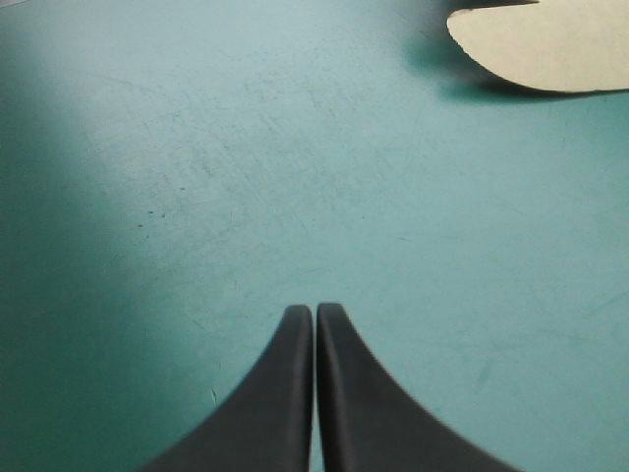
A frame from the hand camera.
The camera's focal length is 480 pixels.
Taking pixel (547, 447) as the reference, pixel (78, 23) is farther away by 13 inches.
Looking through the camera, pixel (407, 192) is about 14 inches away.
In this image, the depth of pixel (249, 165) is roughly 15 inches.
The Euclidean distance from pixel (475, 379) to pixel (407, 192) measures 5 inches.
